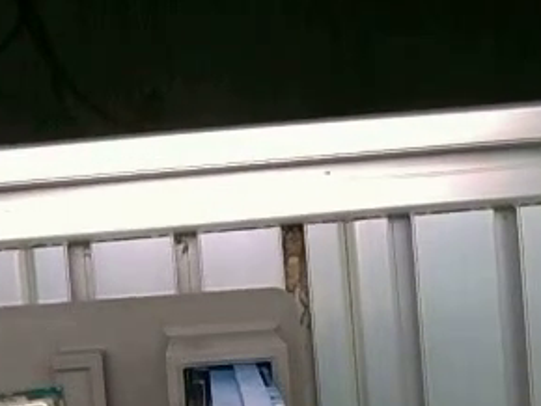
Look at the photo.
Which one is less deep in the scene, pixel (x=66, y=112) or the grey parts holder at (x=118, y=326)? The grey parts holder at (x=118, y=326) is nearer the lens.
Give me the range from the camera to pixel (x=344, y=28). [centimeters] Roughly 113.3 centimeters from the viewpoint.
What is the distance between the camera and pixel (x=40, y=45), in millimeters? Estimated at 1093 millimeters.
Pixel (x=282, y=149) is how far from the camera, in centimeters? The depth is 27.8 centimeters.
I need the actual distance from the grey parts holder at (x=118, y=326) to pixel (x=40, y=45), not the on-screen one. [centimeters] Somewhere around 92.3 centimeters.
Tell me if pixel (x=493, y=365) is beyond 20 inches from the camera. No
